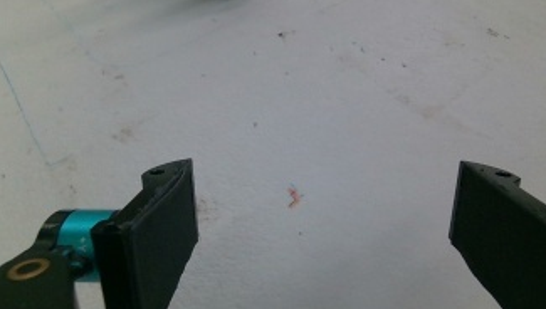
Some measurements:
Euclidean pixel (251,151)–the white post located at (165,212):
not visible
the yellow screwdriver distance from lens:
not in view
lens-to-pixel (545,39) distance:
25 centimeters
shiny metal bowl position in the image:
not in view
